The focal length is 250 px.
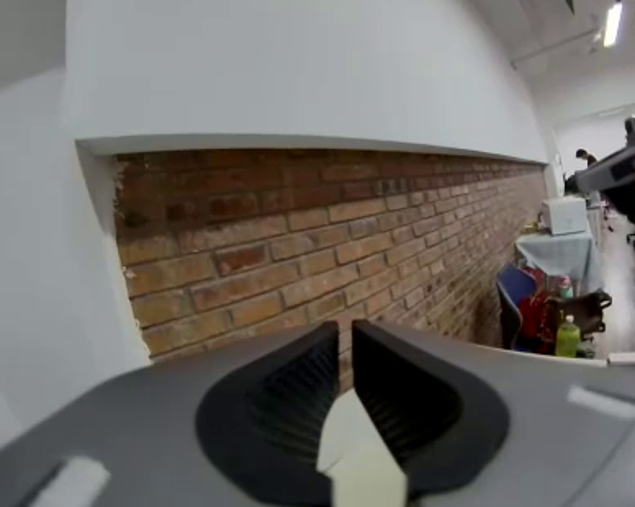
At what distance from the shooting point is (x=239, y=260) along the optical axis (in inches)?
20.56

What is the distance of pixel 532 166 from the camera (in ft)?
8.11

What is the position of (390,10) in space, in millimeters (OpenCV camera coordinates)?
(242, -825, 565)

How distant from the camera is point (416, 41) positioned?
64.8 cm

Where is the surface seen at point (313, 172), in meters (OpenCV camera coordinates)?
(-0.012, -0.210, 0.615)

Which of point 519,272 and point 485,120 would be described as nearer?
point 485,120

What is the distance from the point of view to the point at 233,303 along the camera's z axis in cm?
51.7

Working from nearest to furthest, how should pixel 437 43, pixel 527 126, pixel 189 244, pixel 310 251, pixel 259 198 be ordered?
pixel 189 244, pixel 259 198, pixel 310 251, pixel 437 43, pixel 527 126

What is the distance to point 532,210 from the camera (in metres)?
2.24

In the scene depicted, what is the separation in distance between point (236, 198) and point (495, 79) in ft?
6.66

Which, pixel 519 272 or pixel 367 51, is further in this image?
pixel 519 272

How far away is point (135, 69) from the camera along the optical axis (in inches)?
9.88

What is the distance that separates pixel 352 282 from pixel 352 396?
0.33 meters

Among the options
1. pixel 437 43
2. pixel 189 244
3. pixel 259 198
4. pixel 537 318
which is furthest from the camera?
pixel 537 318

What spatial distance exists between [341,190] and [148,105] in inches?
19.89

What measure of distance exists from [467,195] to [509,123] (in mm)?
962

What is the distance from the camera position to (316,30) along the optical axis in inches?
16.27

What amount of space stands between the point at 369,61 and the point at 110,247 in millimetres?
719

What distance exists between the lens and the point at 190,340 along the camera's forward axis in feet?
1.54

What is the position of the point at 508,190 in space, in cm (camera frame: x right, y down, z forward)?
(155.2, -45.8, 162.0)

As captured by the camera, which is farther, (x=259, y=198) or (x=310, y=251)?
(x=310, y=251)

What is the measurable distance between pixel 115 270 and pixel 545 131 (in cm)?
532.9

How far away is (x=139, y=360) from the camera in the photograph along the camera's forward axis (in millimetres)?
395
